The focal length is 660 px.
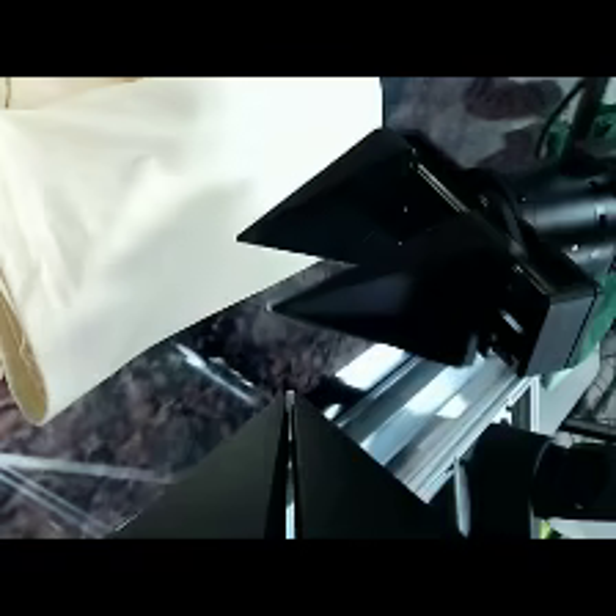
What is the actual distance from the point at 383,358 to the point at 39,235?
0.374m

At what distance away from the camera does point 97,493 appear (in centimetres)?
39.3

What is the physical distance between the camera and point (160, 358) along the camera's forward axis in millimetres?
413

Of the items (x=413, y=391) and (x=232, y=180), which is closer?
(x=232, y=180)

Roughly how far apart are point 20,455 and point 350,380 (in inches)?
12.00

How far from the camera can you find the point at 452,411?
73.6cm

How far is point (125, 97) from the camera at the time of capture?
1.119ft

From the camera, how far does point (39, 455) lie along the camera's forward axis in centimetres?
35.8

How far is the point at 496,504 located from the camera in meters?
0.733

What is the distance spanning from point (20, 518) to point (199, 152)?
8.92 inches

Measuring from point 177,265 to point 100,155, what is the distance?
78 millimetres

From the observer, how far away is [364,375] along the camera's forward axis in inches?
23.46

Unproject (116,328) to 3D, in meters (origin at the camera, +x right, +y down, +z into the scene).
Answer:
(-0.092, 0.006, 0.357)

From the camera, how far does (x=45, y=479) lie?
364mm

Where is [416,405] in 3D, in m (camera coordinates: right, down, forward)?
(0.131, 0.089, 0.670)

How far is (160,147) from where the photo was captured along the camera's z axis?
363 millimetres

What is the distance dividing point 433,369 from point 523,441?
143mm

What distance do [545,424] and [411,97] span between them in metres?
0.607

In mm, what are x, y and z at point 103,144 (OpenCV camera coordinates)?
(-94, -89, 337)

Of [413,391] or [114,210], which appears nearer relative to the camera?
[114,210]

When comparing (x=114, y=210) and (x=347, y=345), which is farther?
(x=347, y=345)
